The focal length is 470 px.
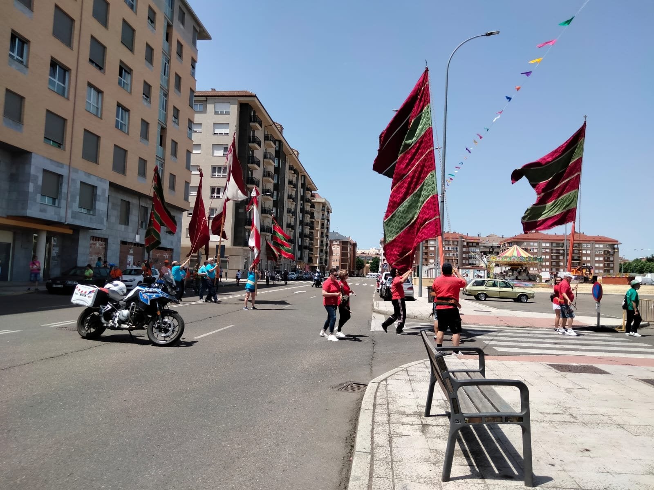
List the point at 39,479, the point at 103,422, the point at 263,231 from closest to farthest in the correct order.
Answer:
the point at 39,479
the point at 103,422
the point at 263,231

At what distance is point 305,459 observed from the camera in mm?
3713

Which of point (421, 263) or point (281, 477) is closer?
point (281, 477)

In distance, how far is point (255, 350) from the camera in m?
8.41

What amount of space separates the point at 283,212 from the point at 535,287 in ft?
132

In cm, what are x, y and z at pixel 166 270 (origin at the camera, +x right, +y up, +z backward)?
(-698, -111, -2027)

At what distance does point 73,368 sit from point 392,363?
4879 millimetres

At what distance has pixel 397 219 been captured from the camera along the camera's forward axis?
9922mm

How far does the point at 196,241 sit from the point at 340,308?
40.7 feet

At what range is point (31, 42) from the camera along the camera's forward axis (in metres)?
22.0

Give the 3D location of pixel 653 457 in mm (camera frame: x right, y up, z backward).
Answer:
(2589, -1688, -3693)

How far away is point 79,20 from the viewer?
25.3 metres

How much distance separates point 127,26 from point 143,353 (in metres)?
29.6

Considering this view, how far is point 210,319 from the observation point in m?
12.9

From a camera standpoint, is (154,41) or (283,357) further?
(154,41)

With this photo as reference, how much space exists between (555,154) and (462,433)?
1116 cm

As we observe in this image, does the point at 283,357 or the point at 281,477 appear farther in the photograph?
the point at 283,357

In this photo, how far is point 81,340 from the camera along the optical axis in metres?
8.59

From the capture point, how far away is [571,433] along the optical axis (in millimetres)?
4266

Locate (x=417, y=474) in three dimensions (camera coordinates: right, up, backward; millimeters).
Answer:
(647, -1646, -3340)

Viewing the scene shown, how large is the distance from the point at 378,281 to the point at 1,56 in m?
23.5

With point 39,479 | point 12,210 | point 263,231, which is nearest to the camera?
point 39,479

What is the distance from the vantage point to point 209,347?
8.48 metres
